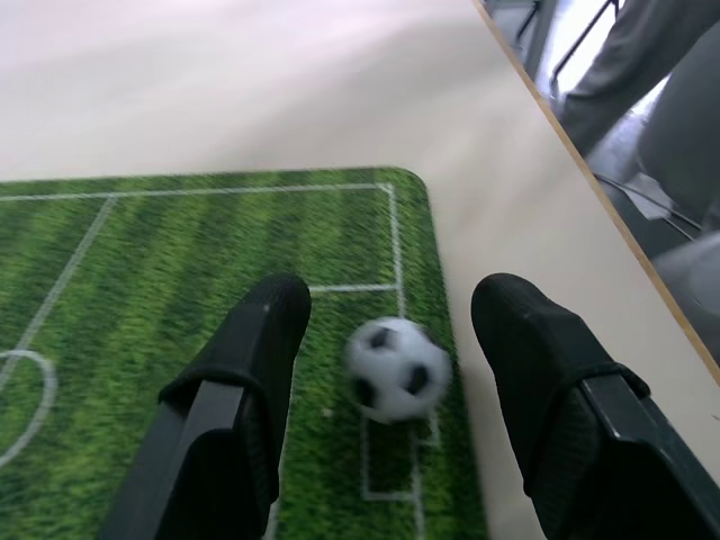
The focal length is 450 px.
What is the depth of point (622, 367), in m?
0.066
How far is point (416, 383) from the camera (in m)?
0.097
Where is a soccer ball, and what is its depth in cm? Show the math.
Position in the image: (398, 370)
Edge pixels: (389, 318), (409, 418)
Apparent size = √((409 - 389)² + (418 - 318)²) = 102 px
Real size ≈ 2.3 cm
Depth = focal length · real size / apparent size = 450 · 2.3 / 102 = 10.1 cm
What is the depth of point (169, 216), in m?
0.172
